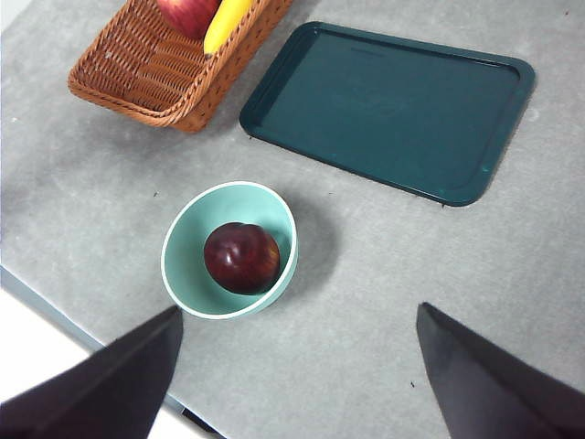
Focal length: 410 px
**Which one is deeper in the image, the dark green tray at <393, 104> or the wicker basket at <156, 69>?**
the wicker basket

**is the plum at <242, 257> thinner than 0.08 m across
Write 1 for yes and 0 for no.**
1

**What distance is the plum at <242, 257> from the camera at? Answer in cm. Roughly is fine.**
33 cm

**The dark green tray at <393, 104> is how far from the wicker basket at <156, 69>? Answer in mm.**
312 mm

